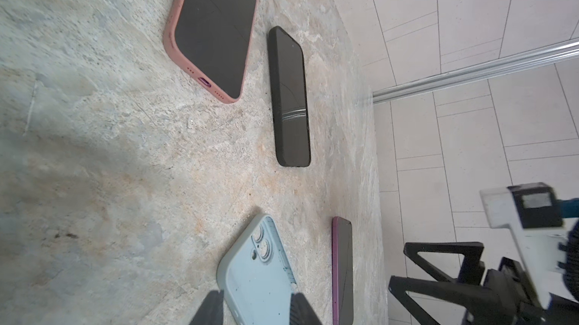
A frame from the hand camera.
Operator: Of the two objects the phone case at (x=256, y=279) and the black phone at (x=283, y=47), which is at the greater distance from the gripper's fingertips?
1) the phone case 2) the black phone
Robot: 2) the black phone
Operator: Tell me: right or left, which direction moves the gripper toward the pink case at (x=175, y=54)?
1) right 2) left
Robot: 2) left
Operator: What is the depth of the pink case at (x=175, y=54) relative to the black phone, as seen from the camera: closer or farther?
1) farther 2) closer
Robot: 2) closer
